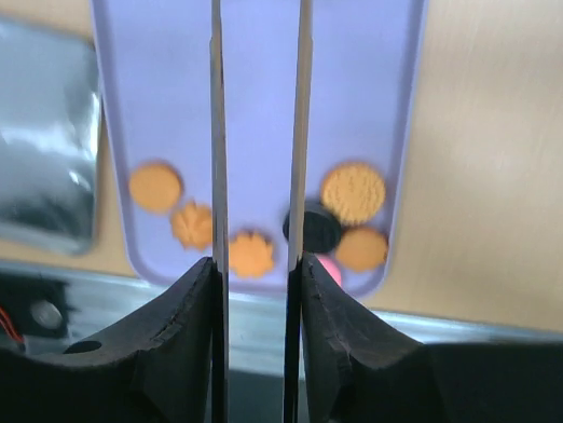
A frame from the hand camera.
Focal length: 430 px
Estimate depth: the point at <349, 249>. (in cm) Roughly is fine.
~34 centimetres
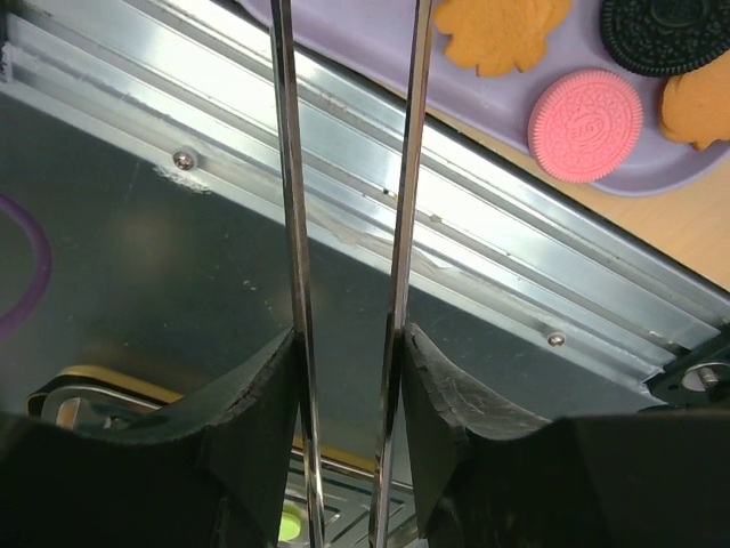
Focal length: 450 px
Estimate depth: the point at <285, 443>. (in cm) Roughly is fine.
~11 centimetres
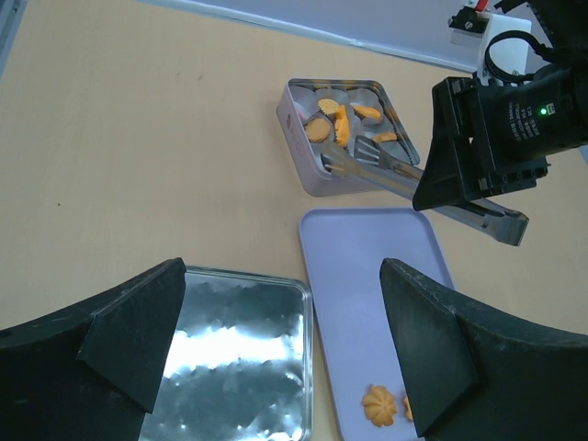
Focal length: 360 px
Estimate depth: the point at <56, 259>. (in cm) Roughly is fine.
~38 centimetres
